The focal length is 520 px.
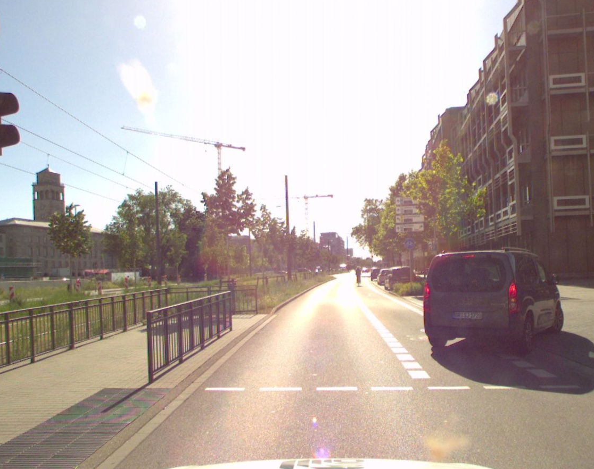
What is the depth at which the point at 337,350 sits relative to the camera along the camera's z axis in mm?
9277

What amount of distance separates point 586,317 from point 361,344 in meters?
7.20

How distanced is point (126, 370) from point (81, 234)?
82.3 feet

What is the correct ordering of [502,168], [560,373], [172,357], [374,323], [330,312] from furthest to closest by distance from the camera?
[502,168] > [330,312] > [374,323] > [172,357] > [560,373]

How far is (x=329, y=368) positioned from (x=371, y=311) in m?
9.90

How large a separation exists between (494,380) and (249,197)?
49.9ft

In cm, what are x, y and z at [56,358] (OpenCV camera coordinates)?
(-417, 215, 904)

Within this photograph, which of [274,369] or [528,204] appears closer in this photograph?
[274,369]

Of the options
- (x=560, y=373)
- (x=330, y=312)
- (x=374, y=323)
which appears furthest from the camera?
(x=330, y=312)

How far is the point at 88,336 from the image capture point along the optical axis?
12584mm

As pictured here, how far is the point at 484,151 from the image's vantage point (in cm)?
4626

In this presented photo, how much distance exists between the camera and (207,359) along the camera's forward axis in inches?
334

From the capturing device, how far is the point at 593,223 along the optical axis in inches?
1316

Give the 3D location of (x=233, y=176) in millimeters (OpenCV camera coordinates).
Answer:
(-2448, -2185, 20475)

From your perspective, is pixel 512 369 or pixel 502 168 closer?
pixel 512 369

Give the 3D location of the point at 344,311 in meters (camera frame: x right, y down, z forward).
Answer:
(1.62, 2.61, 17.25)

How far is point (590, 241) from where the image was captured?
34326 mm

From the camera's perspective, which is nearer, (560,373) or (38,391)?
(38,391)

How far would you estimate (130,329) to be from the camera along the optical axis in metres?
13.6

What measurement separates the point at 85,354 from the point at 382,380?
224 inches

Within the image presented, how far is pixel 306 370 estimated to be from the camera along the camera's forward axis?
753 centimetres

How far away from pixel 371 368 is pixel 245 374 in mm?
1846

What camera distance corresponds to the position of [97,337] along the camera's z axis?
1210 cm
